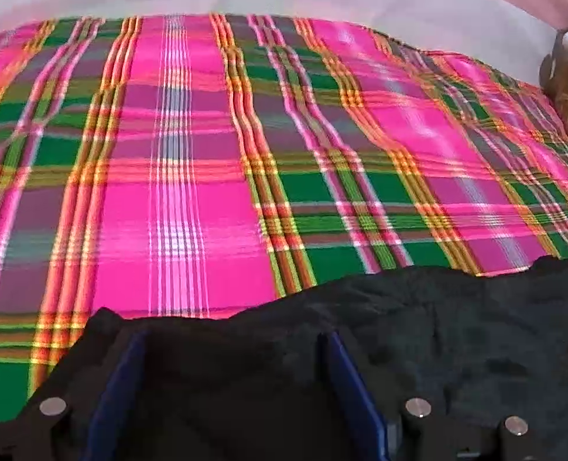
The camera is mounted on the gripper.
Report the depth value at the spot at (147, 238). Use inches. Roughly is fine. 8 inches.
Would the spot at (369, 174) be more than 20 inches from the camera in this shot? Answer yes or no. No.
which is deeper the spot at (450, 227) or the spot at (52, 306) The spot at (450, 227).
Which is at less depth: the spot at (403, 119) or the spot at (260, 141)? The spot at (260, 141).
How far off is the spot at (242, 135) from whoever took this picture? Use inches. Roughly is fine. 12 inches.
